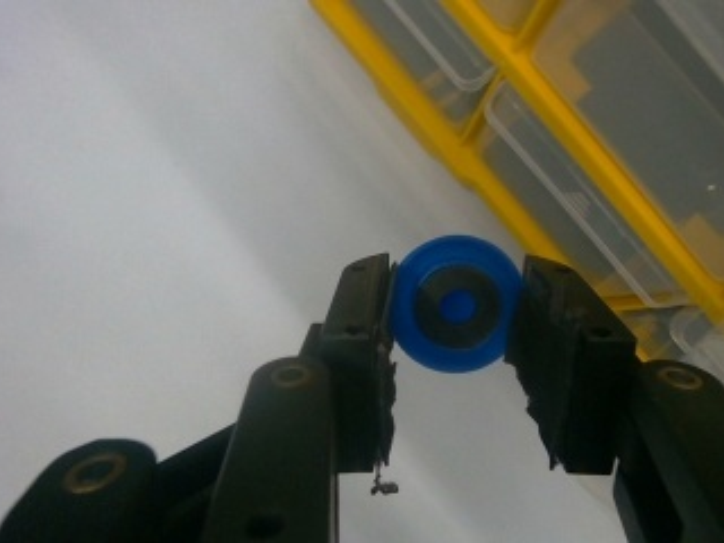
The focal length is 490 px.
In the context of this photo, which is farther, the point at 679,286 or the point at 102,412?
the point at 102,412

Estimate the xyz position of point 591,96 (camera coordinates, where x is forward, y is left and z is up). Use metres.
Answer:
(0.165, -0.081, 0.062)

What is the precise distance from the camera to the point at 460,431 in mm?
282

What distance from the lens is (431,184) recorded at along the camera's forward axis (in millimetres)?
298

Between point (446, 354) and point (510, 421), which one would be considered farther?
point (510, 421)

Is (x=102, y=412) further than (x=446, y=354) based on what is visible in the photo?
Yes

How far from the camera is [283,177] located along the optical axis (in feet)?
0.97

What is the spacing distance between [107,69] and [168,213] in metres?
0.10

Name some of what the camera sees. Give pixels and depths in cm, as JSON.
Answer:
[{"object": "round blue disc", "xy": [458, 302], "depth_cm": 8.5}, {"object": "drawers", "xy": [650, 170], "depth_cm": 16.5}]

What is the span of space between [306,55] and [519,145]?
0.17 metres

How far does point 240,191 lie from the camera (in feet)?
0.97

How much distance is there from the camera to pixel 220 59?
0.30 m

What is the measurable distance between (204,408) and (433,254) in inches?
9.25

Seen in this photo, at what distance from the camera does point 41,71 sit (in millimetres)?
302

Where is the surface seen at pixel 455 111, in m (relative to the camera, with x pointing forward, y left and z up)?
(0.255, -0.050, 0.084)

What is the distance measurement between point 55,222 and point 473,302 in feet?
0.93

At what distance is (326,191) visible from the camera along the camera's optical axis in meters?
0.30

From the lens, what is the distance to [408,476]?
0.914ft
